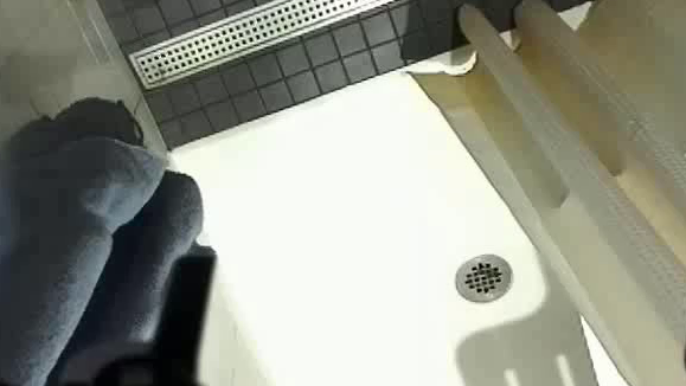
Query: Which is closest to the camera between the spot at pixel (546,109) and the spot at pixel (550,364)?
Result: That's the spot at pixel (546,109).
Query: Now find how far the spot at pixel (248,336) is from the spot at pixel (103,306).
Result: 111 cm or so.
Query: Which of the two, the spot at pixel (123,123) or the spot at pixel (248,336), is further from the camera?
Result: The spot at pixel (248,336), it's more distant.
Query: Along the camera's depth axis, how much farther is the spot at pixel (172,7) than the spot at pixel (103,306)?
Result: Looks like 76 cm.
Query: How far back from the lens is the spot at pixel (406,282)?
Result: Estimated at 179 cm.
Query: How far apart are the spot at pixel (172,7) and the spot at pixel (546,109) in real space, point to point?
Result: They're about 70 cm apart.
